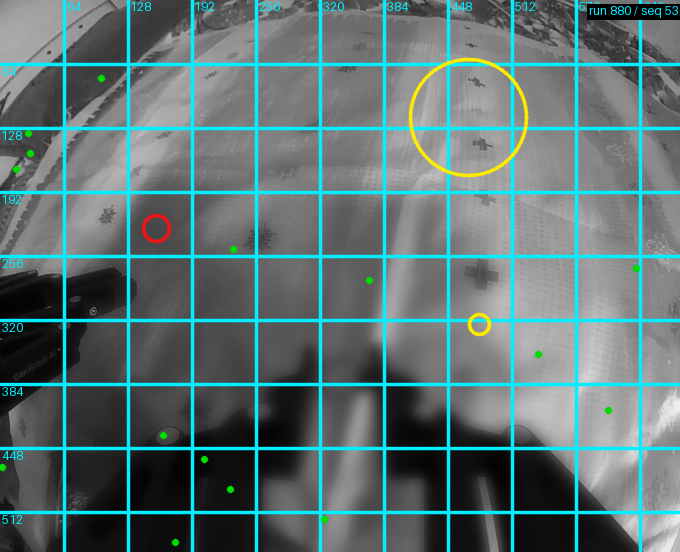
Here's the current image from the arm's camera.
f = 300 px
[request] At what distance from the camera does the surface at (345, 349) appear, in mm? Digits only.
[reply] 153
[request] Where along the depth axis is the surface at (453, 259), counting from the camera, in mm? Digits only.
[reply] 165
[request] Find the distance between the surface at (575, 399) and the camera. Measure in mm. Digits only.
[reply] 123
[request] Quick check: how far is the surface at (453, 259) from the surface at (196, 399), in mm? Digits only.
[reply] 171
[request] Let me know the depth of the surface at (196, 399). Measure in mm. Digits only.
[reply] 153
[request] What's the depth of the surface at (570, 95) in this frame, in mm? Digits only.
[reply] 244
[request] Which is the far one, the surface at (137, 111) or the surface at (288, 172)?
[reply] surface at (137, 111)
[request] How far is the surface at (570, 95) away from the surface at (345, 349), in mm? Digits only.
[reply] 396
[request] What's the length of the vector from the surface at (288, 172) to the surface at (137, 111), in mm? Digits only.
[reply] 323
